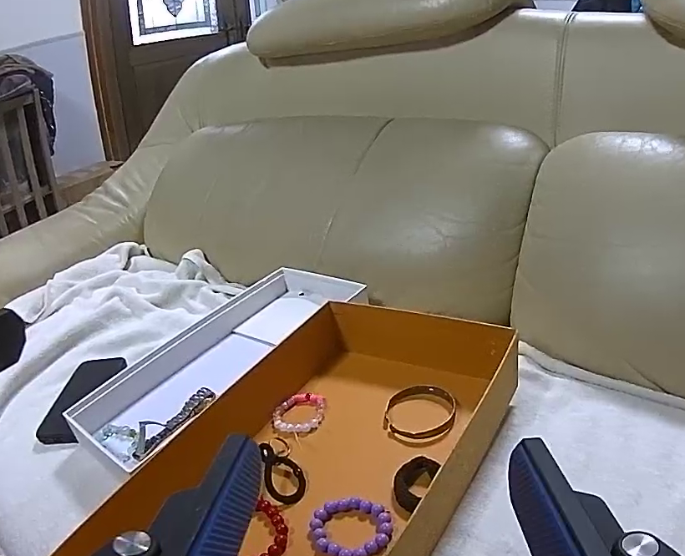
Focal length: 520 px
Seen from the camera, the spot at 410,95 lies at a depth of 74.1 cm.
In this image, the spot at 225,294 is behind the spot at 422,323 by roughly 25.8 cm.
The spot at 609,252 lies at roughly 46.7 cm from the camera.
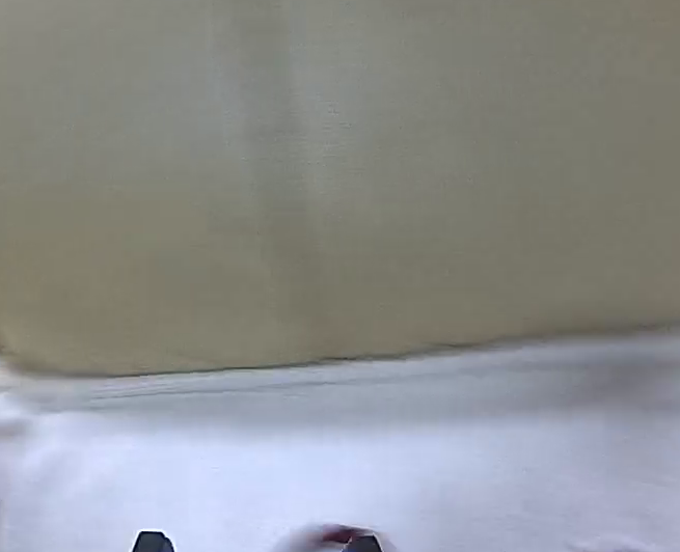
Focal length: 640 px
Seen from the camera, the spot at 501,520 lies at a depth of 23.3 cm.
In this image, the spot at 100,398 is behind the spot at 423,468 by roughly 6.8 cm.
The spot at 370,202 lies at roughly 27.5 cm from the camera.
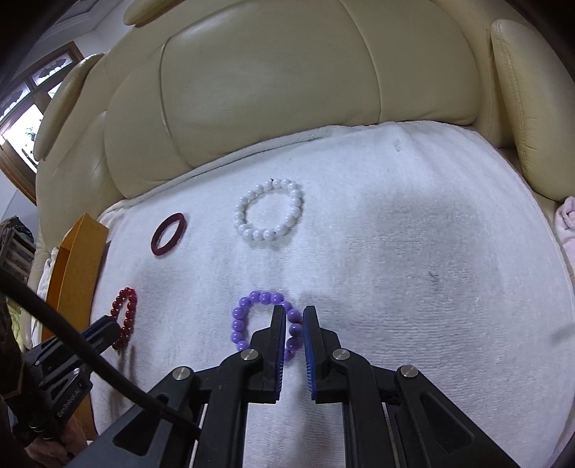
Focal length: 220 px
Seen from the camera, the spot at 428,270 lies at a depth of 12.4 cm.
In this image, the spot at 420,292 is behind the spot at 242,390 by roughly 5.7 cm.
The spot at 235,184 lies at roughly 23.1 cm from the camera.
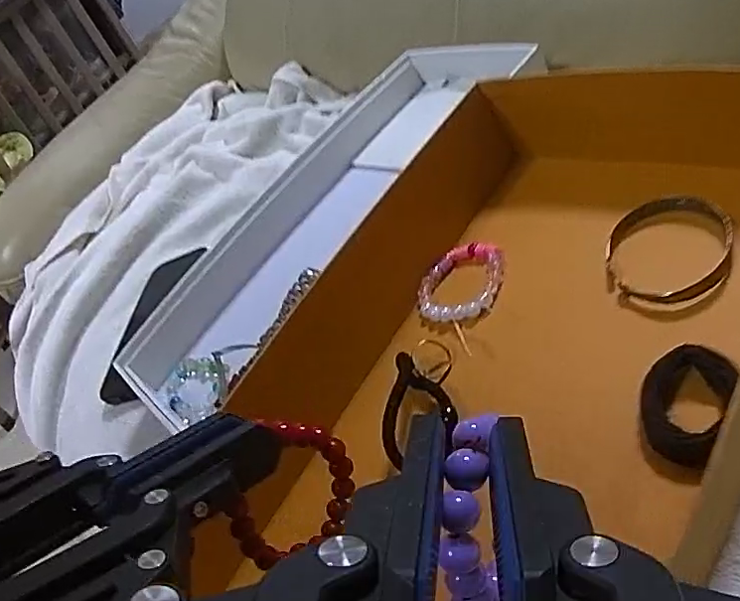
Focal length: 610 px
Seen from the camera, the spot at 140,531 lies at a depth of 13.7 cm.
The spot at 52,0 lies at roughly 163.1 cm from the camera.
